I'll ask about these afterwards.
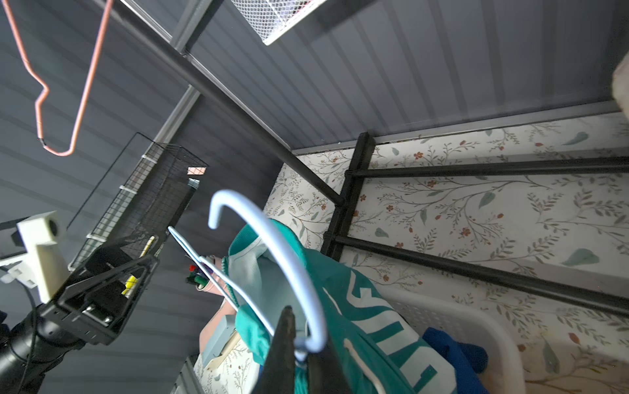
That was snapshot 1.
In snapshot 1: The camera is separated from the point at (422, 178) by 452 millimeters.
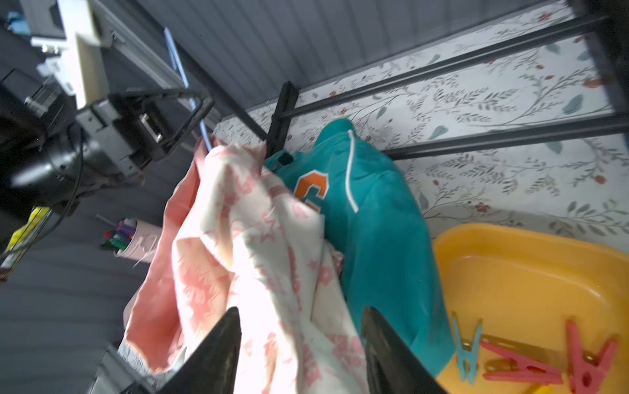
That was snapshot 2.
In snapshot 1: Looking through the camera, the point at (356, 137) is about 660 millimeters away.
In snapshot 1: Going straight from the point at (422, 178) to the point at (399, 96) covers 174 millimeters.
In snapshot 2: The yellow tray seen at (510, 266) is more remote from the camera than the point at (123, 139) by 48 millimeters.
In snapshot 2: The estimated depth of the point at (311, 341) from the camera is 151 millimeters.
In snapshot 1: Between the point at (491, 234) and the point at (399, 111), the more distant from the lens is the point at (399, 111).
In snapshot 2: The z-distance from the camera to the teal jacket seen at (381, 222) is 196 millimeters.
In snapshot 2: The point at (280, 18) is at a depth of 511 millimeters.
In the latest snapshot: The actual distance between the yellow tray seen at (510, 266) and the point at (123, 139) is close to 418 millimeters.
